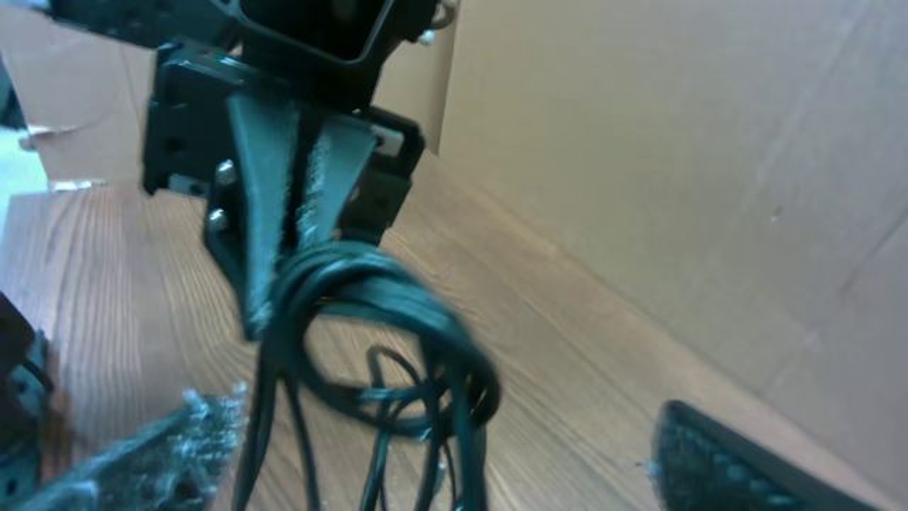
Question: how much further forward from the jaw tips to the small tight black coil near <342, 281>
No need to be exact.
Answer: about 0.02 m

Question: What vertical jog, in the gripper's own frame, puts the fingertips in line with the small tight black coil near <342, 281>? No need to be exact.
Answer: up: 0.02 m

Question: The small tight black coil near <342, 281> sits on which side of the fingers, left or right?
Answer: left

